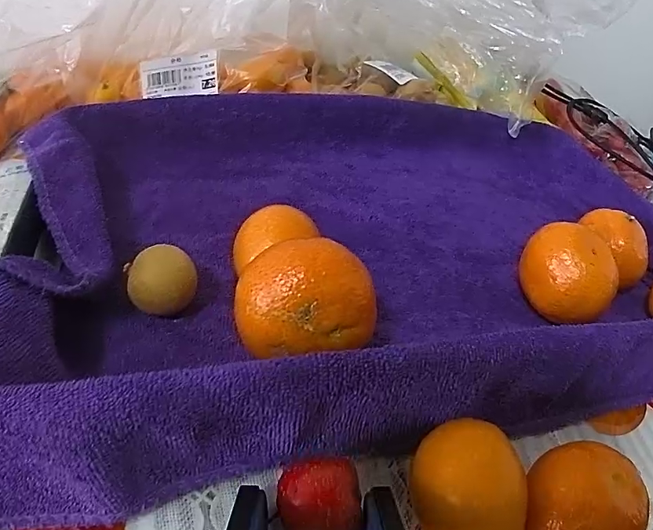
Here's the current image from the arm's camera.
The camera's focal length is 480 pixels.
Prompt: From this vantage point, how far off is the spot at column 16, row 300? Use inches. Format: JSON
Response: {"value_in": 4.8}

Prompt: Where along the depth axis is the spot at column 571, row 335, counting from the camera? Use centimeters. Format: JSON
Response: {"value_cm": 13.8}

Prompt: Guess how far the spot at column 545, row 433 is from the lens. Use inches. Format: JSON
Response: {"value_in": 5.9}

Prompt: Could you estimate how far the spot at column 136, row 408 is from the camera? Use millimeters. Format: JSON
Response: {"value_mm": 99}

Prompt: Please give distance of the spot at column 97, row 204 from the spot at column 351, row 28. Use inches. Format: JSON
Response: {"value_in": 9.2}

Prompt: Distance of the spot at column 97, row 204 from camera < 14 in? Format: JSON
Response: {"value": true}

